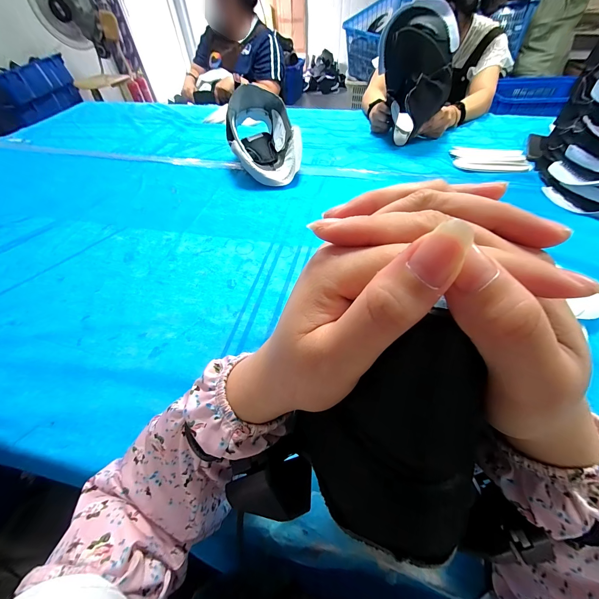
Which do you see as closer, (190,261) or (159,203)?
(190,261)

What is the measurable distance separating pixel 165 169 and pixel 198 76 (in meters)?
0.935

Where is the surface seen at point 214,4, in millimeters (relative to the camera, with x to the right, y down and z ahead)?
(-372, -1290, 1162)

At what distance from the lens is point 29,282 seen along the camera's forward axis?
0.505 m

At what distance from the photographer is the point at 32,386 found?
0.372 metres

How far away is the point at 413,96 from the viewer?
65.4 cm

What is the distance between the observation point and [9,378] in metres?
0.385

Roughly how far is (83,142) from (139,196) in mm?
500

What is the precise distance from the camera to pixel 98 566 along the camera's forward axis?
17.0 centimetres

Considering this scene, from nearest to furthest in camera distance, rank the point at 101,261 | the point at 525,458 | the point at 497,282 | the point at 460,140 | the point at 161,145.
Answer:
the point at 497,282, the point at 525,458, the point at 101,261, the point at 460,140, the point at 161,145

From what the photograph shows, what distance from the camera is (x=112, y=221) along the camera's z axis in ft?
1.981

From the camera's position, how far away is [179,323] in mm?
417

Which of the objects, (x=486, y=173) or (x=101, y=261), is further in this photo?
(x=486, y=173)

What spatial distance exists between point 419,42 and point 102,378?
3.105 ft

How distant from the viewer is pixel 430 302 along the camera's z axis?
0.262ft

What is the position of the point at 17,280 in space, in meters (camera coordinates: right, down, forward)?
(-0.544, -0.037, 0.513)

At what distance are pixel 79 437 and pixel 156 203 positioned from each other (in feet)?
1.704

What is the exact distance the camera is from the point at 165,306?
1.446ft

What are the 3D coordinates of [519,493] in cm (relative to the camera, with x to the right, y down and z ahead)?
(11.5, 10.1, 13.8)

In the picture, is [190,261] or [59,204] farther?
[59,204]

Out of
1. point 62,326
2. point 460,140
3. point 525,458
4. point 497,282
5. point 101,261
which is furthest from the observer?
point 460,140

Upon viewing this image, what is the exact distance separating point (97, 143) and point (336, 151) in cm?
80.8

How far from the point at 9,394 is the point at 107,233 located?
1.141 feet
